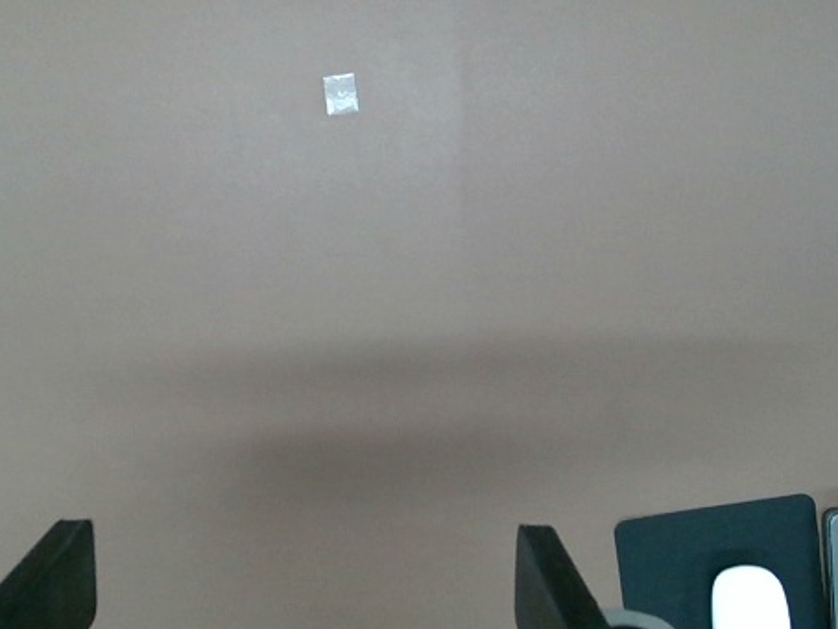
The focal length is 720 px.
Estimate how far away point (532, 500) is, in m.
0.576
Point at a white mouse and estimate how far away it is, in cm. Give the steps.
Pixel: (750, 611)
Edge pixels: (714, 625), (789, 619)
Span in the image = sqrt((789 - 714)^2 + (625 - 619)^2) = 75 px
Actual span ≈ 5.9 cm
Distance from the camera = focal length * actual span / span in the image = 720 * 5.9 / 75 = 56.6 cm
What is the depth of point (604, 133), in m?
0.548
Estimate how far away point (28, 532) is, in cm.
59.0
